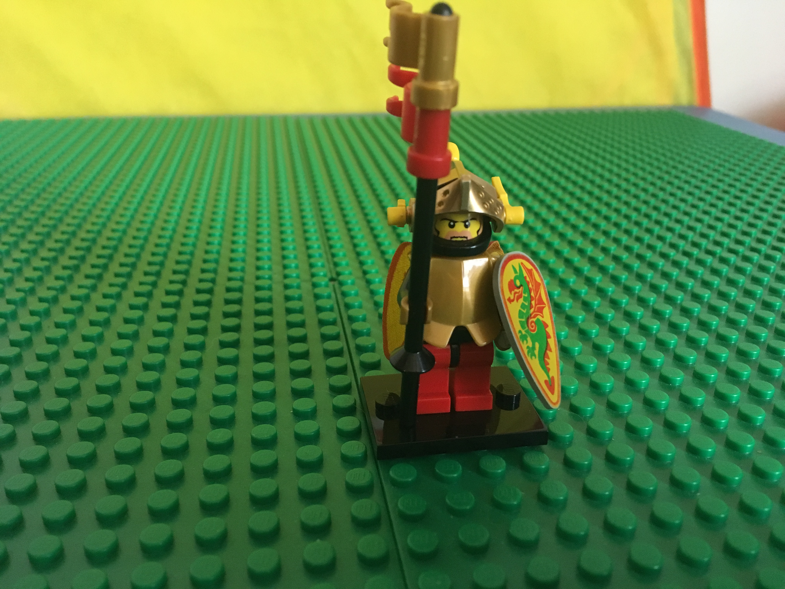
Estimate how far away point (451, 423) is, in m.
0.128
